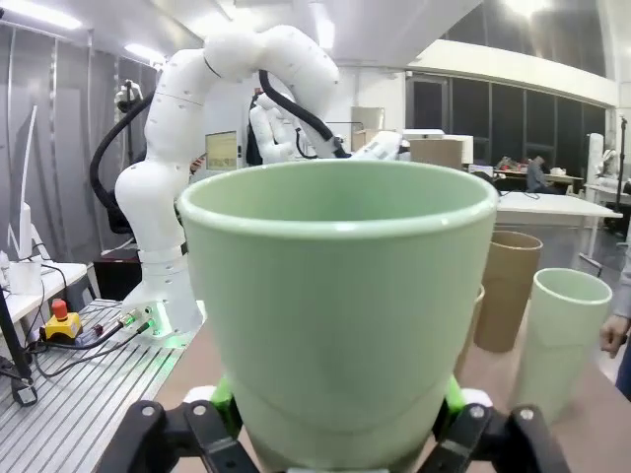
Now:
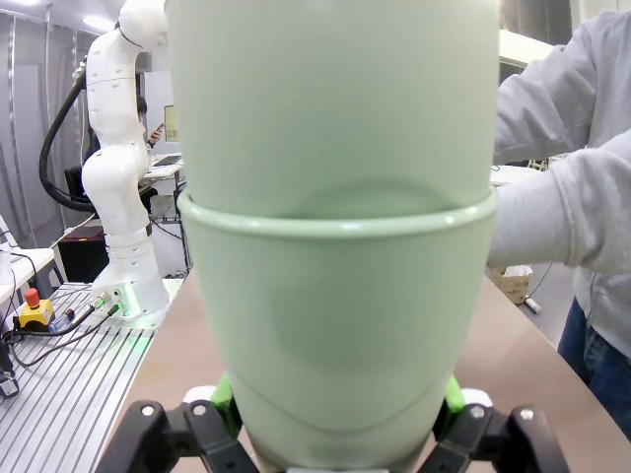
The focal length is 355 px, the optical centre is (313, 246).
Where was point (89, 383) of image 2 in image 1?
[111, 399]
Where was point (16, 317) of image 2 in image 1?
[42, 328]
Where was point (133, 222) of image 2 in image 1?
[168, 238]
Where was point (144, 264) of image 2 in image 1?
[177, 283]
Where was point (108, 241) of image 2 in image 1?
[142, 258]
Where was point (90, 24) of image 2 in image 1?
[132, 51]
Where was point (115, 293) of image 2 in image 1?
[146, 310]
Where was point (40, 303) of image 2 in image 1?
[69, 315]
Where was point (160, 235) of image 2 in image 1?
hidden
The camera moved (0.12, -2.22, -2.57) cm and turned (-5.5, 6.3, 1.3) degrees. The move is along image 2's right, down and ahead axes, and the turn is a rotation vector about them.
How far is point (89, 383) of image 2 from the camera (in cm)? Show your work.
Same point in image 1: (111, 399)
Lens distortion: too large to triangulate
Depth ≈ 55.7 cm
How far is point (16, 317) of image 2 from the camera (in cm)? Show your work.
Same point in image 1: (42, 328)
Lens distortion: too large to triangulate
Depth ≈ 66.8 cm
